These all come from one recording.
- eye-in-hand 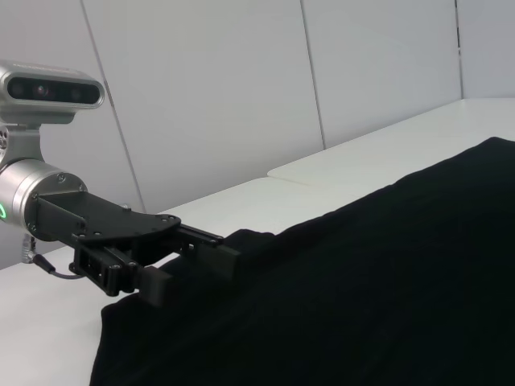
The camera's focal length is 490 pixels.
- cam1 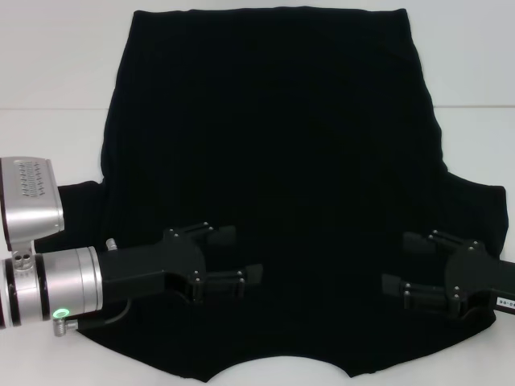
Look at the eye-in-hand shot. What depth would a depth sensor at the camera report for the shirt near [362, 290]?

Roughly 439 millimeters.

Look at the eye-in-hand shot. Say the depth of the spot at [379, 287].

Estimated at 439 millimeters.

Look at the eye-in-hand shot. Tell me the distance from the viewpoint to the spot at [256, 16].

It's roughly 933 millimeters from the lens.

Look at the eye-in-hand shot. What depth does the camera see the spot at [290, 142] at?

Roughly 1021 millimeters.

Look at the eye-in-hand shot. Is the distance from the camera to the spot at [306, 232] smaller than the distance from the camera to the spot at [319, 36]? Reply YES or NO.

YES

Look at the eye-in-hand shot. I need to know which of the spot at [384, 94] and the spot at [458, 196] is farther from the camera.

Looks like the spot at [384, 94].

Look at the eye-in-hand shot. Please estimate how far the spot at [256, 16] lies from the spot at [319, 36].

Around 149 millimeters, point to point.

